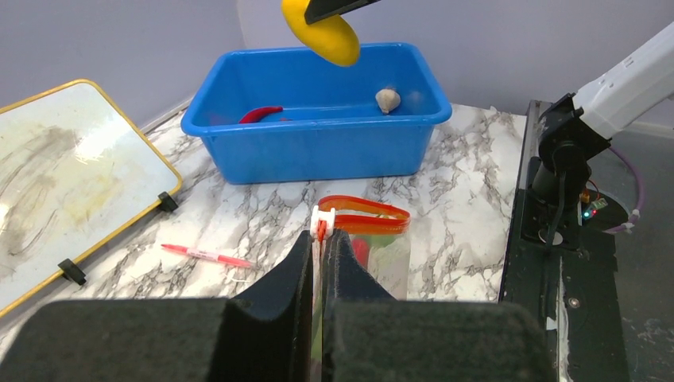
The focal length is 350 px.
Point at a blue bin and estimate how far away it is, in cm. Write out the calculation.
Location: (340, 141)
Edge pixels: (182, 120), (450, 106)
Size in the image = sqrt((450 - 182)^2 + (120 - 106)^2) = 268 px
True size: about 38.7 cm
Distance = focal length * true size / size in the image = 350 * 38.7 / 268 = 50.5 cm
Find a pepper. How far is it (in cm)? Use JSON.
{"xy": [258, 113], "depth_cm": 71.1}
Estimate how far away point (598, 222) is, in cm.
48.4
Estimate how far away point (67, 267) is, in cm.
42.0
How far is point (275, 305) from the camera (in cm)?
7.1
